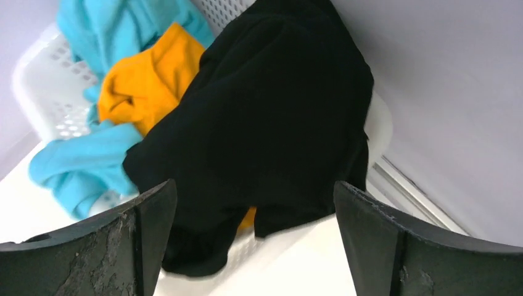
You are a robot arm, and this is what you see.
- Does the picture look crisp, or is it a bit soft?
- It looks a bit soft and blurry, with little detail visible in the darkest areas.
- Is the orange shirt at <148, 92> to your left, gripper-wise? Return a boolean.
- True
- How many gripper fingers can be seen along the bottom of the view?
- Two gripper fingers.
- How far ahead along the tool axis is the black t-shirt at <271, 111> from the TCP?
- 6 centimeters.
- Does reaching the black t-shirt at <271, 111> mean moving the hand left or right?
- The answer is right.
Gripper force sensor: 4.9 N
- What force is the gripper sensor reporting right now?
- The gripper force sensor reports 4.9 N.
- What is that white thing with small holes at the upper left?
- It looks like part of a white plastic basket with a perforated side.
